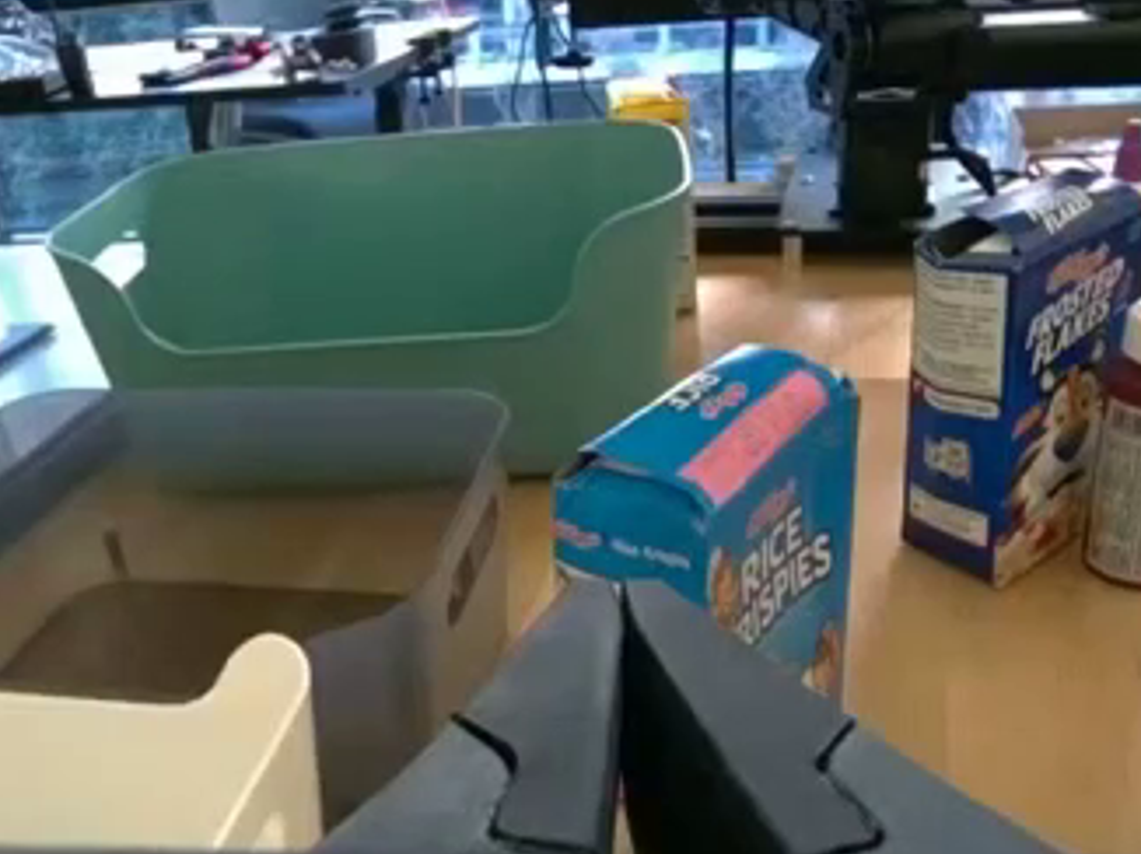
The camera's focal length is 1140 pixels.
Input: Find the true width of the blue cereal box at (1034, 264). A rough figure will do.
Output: It's about 6 cm across.
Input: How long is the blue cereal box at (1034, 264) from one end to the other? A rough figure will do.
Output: Looks like 14 cm.
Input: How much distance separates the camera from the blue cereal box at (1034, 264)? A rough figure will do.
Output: It's 35 cm away.
